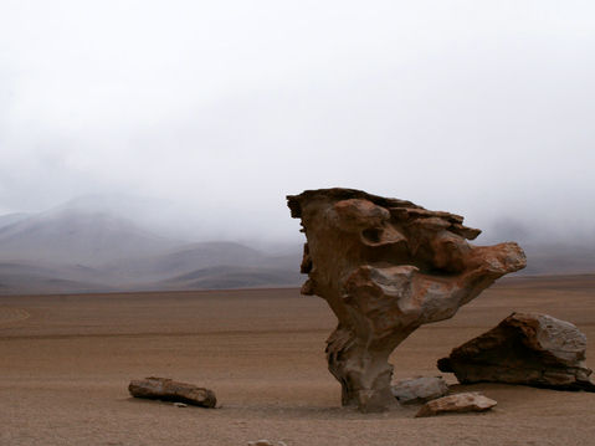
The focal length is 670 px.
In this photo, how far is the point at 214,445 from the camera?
790 centimetres

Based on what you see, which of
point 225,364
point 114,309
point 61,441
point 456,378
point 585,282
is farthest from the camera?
point 585,282

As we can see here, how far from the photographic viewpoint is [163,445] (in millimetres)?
7815

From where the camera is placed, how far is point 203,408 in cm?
1212

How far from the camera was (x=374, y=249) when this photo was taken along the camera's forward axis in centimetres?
1187

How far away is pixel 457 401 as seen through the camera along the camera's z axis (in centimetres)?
1032

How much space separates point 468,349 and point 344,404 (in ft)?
10.1

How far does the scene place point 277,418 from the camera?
1117 cm

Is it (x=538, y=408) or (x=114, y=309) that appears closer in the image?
(x=538, y=408)

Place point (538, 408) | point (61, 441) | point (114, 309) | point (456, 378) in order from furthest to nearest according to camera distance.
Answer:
point (114, 309) > point (456, 378) > point (538, 408) > point (61, 441)

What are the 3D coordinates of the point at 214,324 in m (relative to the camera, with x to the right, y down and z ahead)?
(-4.51, 5.53, 36.21)

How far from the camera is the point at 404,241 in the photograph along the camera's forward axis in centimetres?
1210

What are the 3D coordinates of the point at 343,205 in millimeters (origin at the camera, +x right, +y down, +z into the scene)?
(779, -292, 11353)

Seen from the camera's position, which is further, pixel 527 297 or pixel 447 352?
pixel 527 297

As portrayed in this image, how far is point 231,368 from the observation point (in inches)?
810

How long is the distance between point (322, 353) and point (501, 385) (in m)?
10.8

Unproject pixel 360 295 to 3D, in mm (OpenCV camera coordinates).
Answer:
(1080, 1230, 11404)

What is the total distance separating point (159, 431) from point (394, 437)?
120 inches

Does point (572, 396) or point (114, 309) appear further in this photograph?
point (114, 309)

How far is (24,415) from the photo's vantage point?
9.64 meters

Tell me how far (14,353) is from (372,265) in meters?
17.8

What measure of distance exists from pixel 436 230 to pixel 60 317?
123 ft

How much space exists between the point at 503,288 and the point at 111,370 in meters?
51.1
